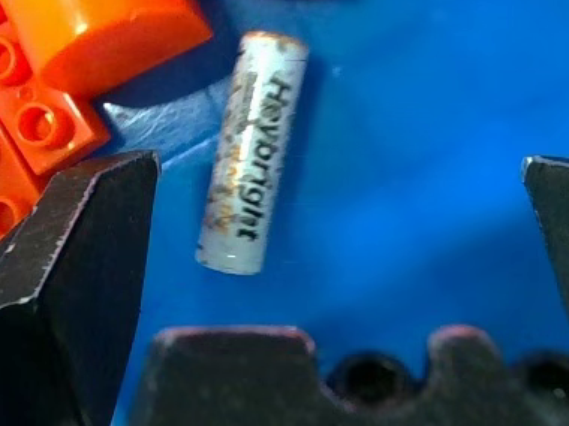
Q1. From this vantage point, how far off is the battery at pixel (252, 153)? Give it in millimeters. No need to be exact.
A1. Approx. 108 mm.

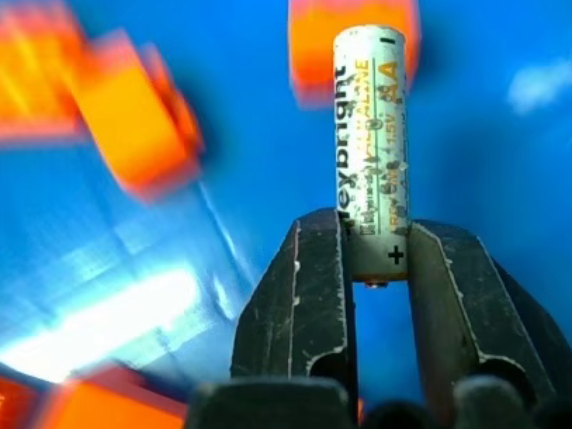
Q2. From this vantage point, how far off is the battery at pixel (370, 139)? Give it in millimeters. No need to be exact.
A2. Approx. 108 mm.

